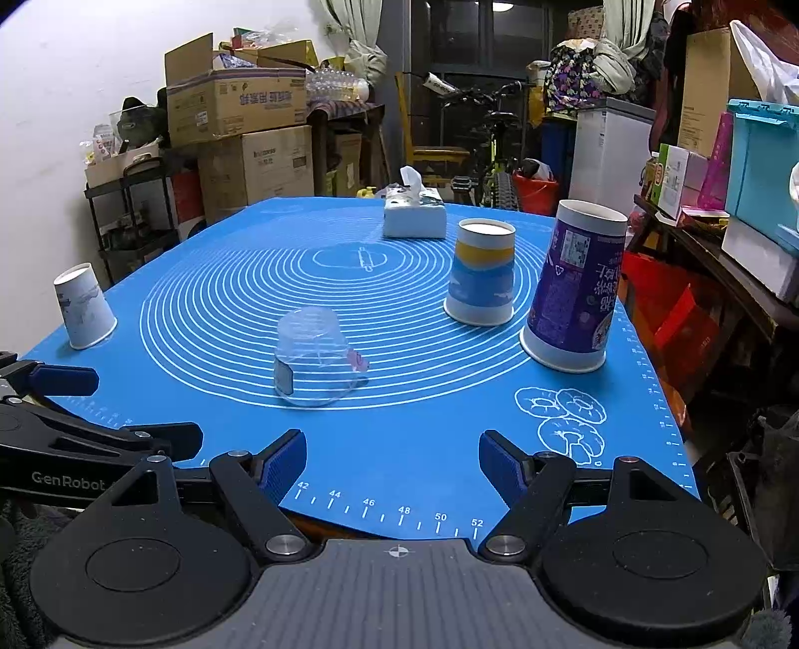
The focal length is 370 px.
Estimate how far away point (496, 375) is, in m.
0.277
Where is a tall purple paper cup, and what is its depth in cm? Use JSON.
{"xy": [575, 295], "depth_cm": 25.1}
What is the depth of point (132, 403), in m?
0.241
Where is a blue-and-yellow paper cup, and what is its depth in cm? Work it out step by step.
Position in the image: (482, 272)
Edge pixels: (450, 271), (513, 274)
Size in the image = √((513 - 450)² + (274 - 271)²) = 63 px
Physical size ≈ 5.7 cm
Distance = focal length · physical size / size in the image = 370 · 5.7 / 63 = 33.5 cm
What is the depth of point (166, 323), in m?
0.340
